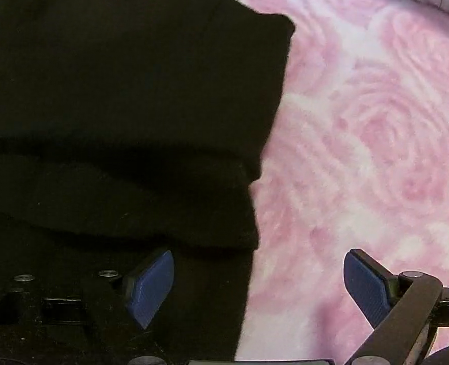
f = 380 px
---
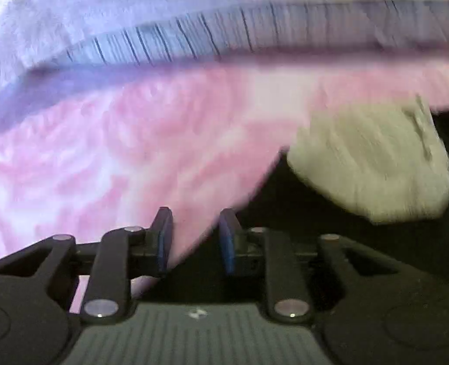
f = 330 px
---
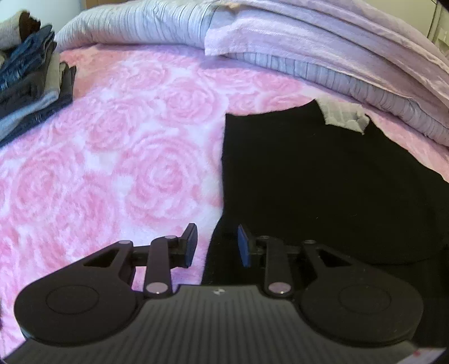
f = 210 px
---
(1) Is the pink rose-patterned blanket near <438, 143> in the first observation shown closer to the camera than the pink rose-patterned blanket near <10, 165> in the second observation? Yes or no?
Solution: No.
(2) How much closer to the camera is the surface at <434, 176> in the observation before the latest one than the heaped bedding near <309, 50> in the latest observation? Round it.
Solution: 20 cm.
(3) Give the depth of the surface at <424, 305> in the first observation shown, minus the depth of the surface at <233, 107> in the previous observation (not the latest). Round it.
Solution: -14 cm.
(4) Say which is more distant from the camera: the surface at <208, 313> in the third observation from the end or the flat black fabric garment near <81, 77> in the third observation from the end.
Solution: The flat black fabric garment near <81, 77> in the third observation from the end.
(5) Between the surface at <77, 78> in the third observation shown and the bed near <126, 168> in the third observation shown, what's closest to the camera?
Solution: The bed near <126, 168> in the third observation shown.
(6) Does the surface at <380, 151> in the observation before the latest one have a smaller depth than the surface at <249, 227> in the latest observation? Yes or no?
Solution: Yes.
